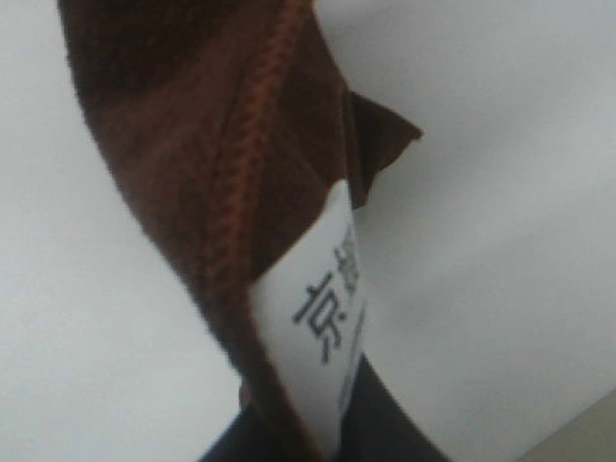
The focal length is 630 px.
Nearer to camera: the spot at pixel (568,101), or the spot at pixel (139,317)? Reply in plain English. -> The spot at pixel (139,317), it seems.
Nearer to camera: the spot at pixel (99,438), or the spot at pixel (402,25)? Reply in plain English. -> The spot at pixel (99,438), it seems.
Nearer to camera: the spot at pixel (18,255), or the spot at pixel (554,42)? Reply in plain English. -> The spot at pixel (18,255), it seems.
